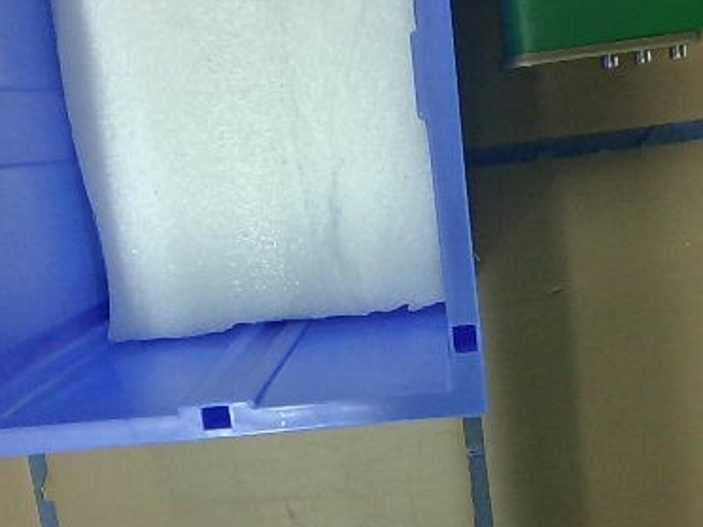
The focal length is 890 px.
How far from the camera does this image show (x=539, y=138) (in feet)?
1.451

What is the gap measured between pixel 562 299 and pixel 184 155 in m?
0.205

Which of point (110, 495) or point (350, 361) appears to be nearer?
point (350, 361)

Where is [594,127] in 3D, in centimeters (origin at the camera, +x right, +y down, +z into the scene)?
(12.3, -6.9, 43.8)

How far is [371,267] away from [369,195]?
0.035 m

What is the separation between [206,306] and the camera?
44.2cm

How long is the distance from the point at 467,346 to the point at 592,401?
0.176 meters

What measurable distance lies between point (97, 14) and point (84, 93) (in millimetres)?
37

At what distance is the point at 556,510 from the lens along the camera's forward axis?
0.482m

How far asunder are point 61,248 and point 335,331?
133 millimetres

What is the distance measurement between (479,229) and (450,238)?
0.141m

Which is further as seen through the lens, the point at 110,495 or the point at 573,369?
the point at 110,495

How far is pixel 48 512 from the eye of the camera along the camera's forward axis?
20.24 inches

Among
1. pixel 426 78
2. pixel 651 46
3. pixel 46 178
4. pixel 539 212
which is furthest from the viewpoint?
pixel 539 212

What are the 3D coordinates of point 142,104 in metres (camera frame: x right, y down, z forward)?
(-0.098, -0.075, 0.426)

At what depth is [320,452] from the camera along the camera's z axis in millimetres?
489

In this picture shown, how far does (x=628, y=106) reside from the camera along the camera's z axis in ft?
1.424

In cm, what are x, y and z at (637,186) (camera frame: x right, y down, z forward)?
(14.6, -4.0, 44.1)

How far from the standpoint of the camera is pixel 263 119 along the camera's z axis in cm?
42.1

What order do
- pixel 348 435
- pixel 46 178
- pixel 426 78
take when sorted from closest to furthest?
pixel 426 78 → pixel 46 178 → pixel 348 435

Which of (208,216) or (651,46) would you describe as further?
(208,216)

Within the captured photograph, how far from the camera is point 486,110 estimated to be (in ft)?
1.451

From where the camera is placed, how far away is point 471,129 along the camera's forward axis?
0.446 m
